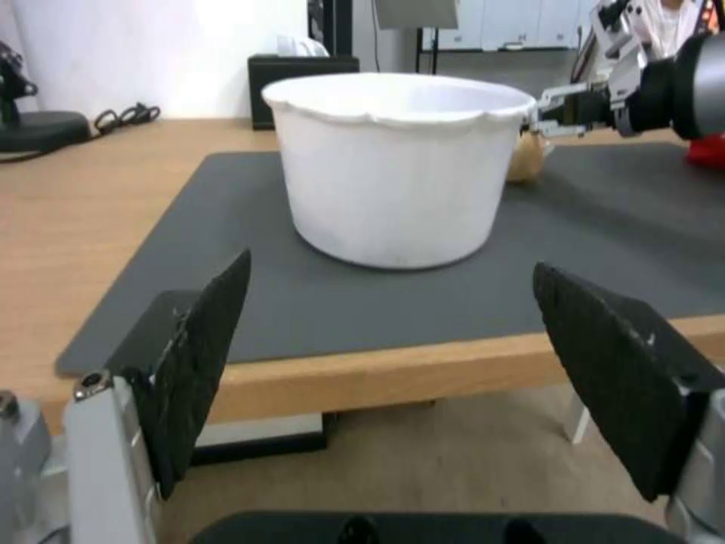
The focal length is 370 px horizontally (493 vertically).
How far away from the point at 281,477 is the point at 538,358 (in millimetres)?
999

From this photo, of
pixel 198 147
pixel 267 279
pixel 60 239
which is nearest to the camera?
pixel 267 279

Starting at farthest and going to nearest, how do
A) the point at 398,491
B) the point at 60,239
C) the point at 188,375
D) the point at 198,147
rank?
the point at 398,491 → the point at 198,147 → the point at 60,239 → the point at 188,375

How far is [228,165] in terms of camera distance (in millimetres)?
523

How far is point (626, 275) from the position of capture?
318 mm

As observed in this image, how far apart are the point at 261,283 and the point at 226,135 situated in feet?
1.512

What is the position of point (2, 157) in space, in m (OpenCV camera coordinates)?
(-0.541, -0.133, 0.544)

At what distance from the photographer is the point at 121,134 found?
662mm

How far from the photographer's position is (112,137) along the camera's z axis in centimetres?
64.2

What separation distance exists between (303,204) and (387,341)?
11.6 cm

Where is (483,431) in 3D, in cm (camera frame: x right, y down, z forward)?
(40.1, 38.7, 121.3)

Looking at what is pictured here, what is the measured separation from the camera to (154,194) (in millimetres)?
441

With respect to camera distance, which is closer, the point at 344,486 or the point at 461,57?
the point at 344,486

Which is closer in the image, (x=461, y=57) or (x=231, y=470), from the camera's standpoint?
(x=231, y=470)

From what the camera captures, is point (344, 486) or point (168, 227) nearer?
point (168, 227)

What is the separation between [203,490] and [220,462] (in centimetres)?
8.0

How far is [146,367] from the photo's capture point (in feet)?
0.257

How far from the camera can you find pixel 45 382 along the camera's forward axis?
215 mm

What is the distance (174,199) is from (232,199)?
0.217 ft

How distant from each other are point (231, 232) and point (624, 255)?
0.377 meters

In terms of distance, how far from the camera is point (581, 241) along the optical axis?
0.364 meters

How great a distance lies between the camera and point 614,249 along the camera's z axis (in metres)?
0.353

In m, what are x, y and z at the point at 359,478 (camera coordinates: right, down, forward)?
(-0.009, 0.453, 1.087)
